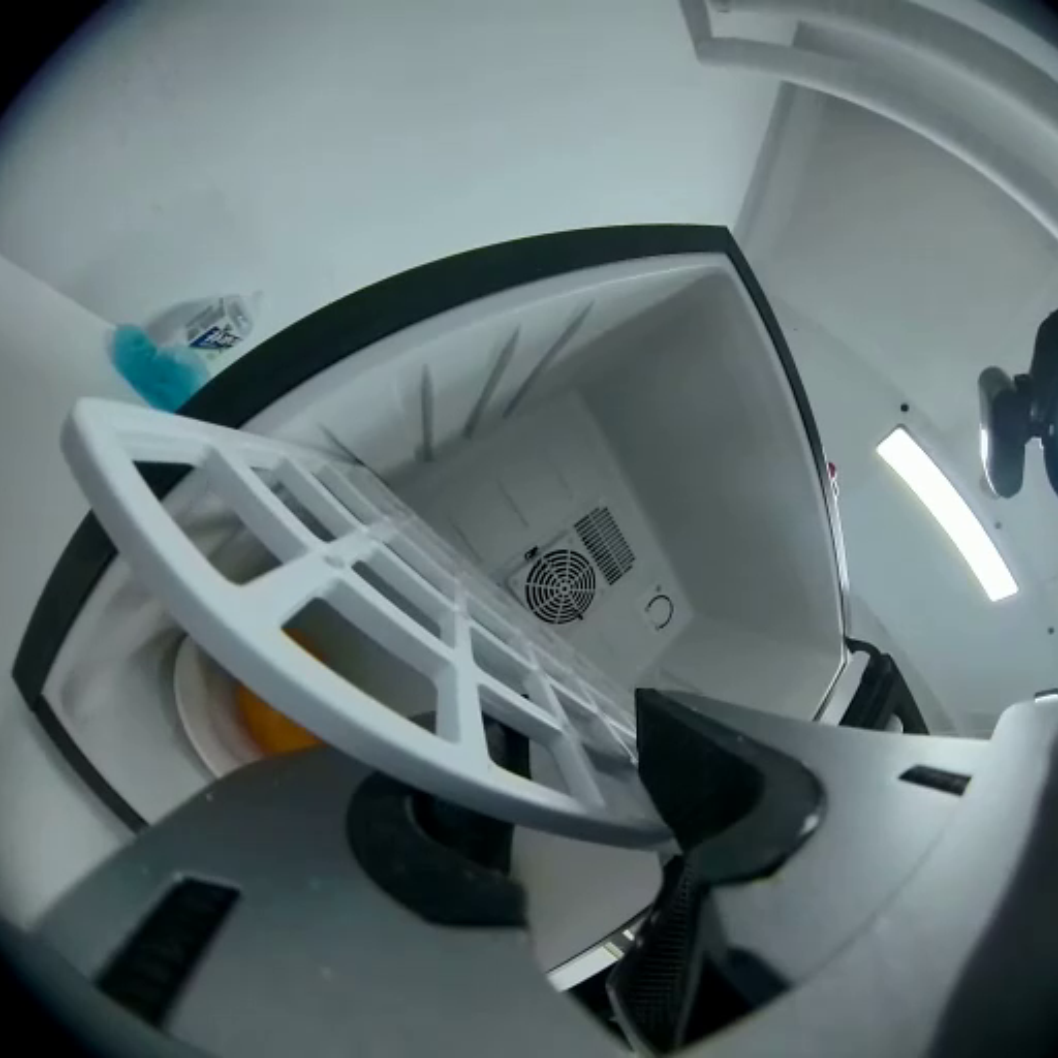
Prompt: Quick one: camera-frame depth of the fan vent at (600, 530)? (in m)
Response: It's 0.355 meters away.

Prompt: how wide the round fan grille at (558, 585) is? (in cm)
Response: I'd estimate 7.9 centimeters.

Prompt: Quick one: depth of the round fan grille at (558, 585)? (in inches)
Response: Roughly 13.4 inches from the viewpoint.

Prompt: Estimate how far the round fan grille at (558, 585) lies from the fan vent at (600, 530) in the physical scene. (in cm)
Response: Estimated: 7.9 centimeters.

